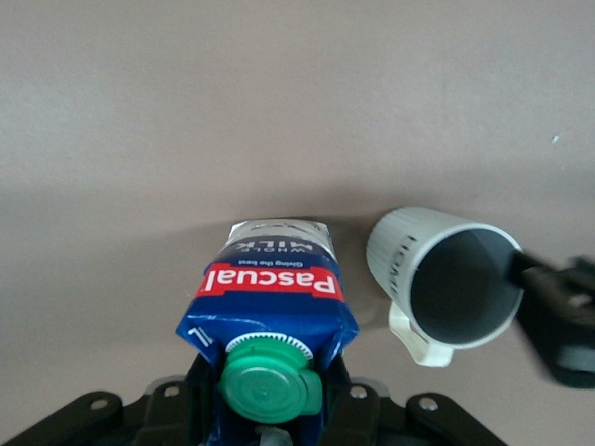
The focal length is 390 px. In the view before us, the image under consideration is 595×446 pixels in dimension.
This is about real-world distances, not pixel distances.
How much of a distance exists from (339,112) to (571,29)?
0.200 metres

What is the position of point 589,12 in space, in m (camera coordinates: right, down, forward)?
(0.234, -0.169, 0.315)

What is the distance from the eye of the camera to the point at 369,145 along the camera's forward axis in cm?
31.5

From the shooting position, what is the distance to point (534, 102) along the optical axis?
0.323 metres

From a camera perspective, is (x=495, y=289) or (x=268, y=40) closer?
(x=495, y=289)

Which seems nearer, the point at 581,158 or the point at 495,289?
the point at 495,289

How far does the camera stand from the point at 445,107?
0.316 m

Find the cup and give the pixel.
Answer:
[445,283]

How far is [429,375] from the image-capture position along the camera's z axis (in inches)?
14.14

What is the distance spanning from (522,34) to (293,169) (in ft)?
0.697

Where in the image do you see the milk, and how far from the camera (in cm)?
[269,295], 14.6 cm

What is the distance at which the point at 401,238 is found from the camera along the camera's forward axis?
0.263 meters

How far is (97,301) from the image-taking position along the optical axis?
12.41 inches

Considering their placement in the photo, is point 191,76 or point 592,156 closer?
point 191,76

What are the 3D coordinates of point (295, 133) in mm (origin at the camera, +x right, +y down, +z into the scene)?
(-2, -70, 308)

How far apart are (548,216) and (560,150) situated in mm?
57

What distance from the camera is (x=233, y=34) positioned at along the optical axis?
29.0cm

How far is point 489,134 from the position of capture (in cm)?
32.4

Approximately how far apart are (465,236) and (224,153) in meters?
0.194
